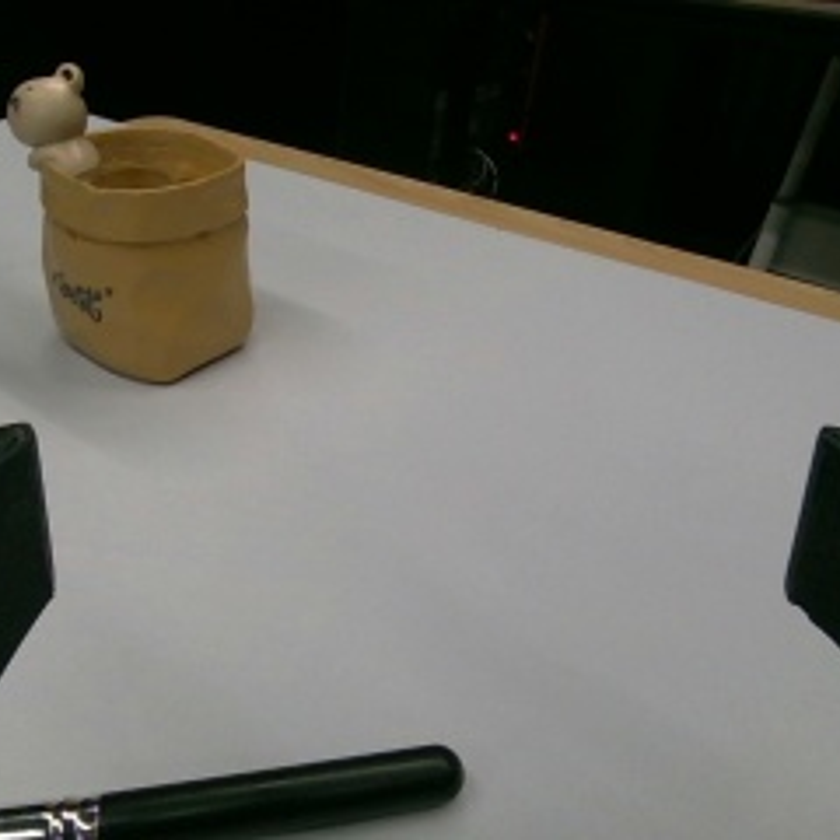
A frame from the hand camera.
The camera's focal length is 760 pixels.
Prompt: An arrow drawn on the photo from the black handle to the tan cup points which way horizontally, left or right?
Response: left

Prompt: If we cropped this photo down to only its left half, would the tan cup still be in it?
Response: yes

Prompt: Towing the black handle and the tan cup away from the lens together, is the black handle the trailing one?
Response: yes

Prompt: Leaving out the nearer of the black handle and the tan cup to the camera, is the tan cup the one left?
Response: yes

